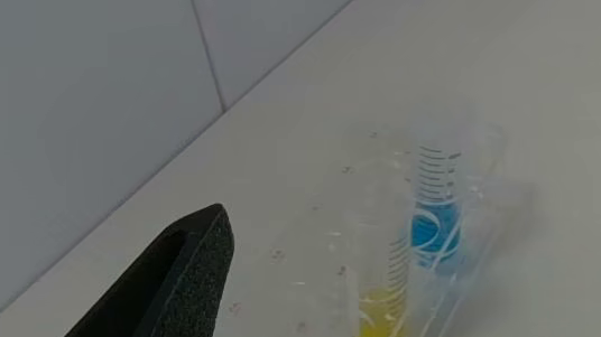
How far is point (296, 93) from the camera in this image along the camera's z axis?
2.094 ft

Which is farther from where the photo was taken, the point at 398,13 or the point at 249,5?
the point at 398,13

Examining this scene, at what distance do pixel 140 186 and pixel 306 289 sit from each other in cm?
24.2

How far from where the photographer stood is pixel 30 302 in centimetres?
48.0

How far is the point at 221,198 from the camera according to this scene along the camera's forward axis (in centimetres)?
53.3

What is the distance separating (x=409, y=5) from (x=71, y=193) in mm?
395

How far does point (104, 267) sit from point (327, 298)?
7.88 inches

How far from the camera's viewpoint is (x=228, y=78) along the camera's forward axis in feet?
2.071

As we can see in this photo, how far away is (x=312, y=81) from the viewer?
0.649 metres

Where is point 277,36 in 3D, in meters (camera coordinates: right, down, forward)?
(-0.016, -0.116, 0.680)

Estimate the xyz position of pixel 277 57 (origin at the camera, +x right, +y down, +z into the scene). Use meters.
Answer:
(-0.016, -0.098, 0.685)

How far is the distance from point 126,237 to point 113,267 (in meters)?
0.027

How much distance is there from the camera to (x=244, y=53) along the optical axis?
0.643 metres

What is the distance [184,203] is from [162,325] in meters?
0.443

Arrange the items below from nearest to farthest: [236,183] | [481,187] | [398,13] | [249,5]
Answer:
[481,187] < [236,183] < [249,5] < [398,13]

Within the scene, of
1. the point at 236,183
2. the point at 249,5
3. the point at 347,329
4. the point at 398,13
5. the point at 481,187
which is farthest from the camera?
the point at 398,13

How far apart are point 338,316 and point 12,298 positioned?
0.241m

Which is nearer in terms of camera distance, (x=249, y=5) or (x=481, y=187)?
(x=481, y=187)

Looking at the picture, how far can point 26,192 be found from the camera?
0.484 metres

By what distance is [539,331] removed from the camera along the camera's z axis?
1.255 ft

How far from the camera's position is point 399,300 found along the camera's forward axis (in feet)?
1.127

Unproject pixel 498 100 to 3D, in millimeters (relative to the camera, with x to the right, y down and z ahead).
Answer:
(162, -57, 582)
